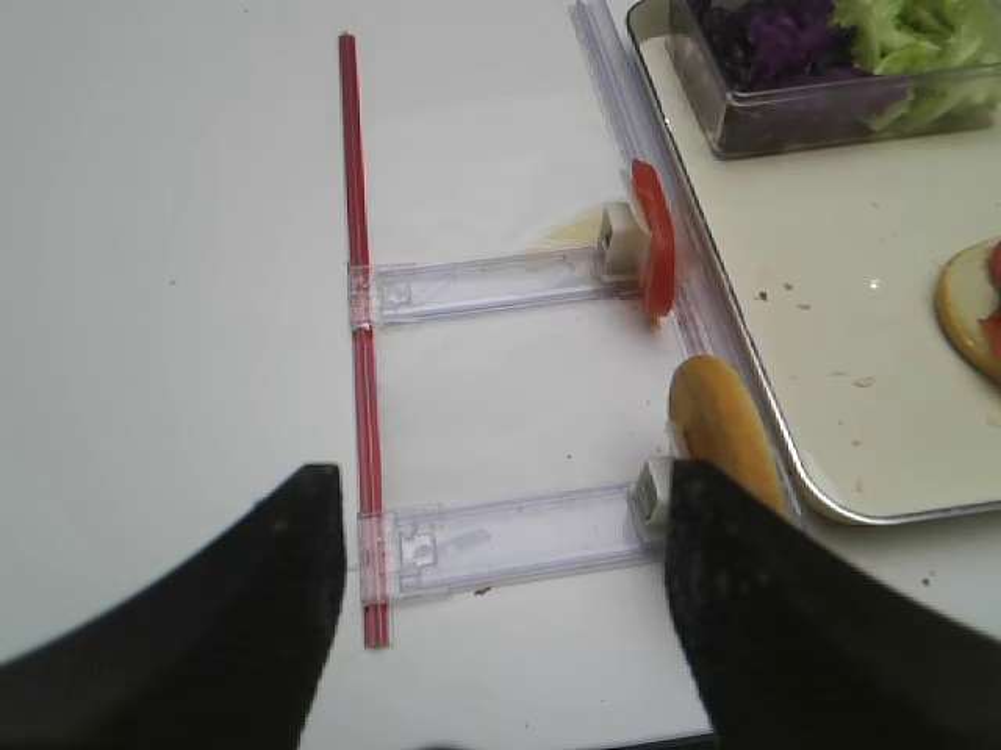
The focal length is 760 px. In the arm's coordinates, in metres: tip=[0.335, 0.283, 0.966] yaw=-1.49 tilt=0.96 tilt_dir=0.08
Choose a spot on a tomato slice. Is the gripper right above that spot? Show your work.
Tomato slice: at (654, 257)
Where the gripper would land: (503, 714)
Offset right in the image ≈ 0.072 m
Offset up in the image ≈ 0.187 m
Image right, in the arm's axes = (cos(yaw), sin(yaw)) = (cos(-1.49), sin(-1.49)) = (0.081, -0.997)
Image up, in the arm's axes = (-sin(yaw), cos(yaw)) = (0.997, 0.081)
Move = offset right × image right + offset up × image up = 0.072 × (0.081, -0.997) + 0.187 × (0.997, 0.081) = (0.192, -0.057) m
Target = tip + move = (0.335, 0.283) + (0.192, -0.057) = (0.527, 0.226) m
Distance to move = √(0.192² + (-0.057)²) = 0.200 m
Lined up (within 0.02 m)? 0.200 ≥ 0.02, so no
